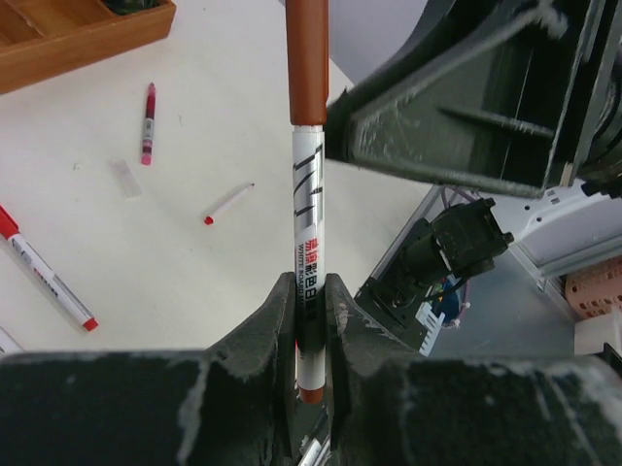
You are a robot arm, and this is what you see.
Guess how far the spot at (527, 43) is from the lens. ~5.3 in
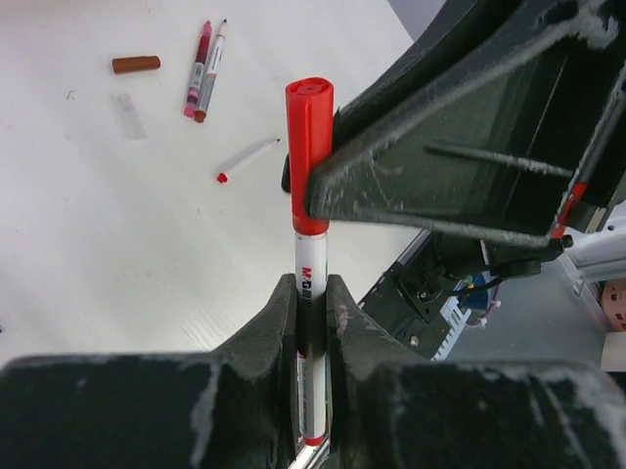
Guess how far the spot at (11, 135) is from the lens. ~10.8 in
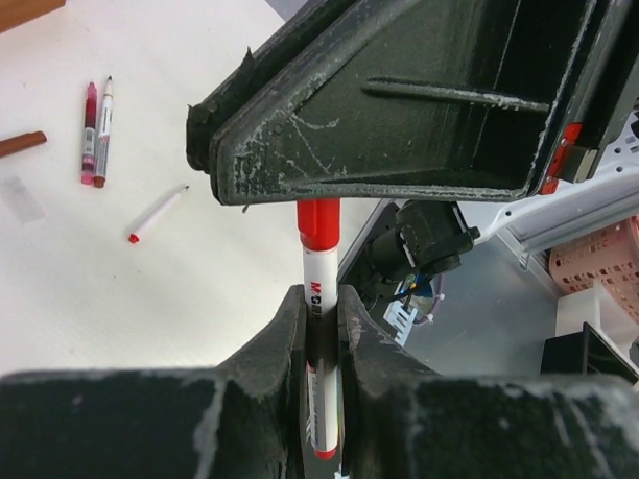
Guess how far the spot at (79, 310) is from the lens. ~13.5 in
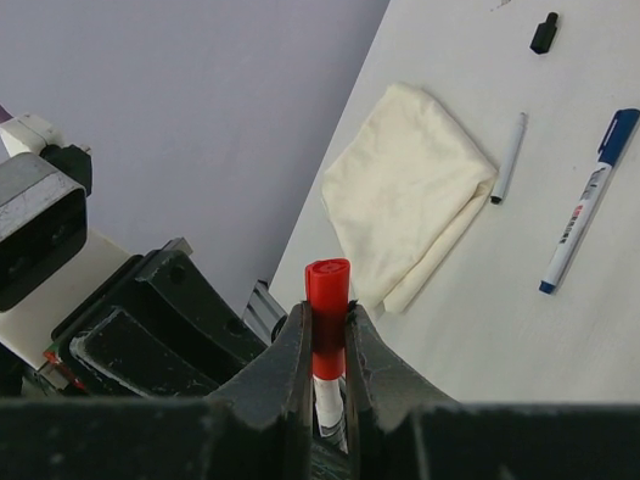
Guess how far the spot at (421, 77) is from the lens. ~22.6 in
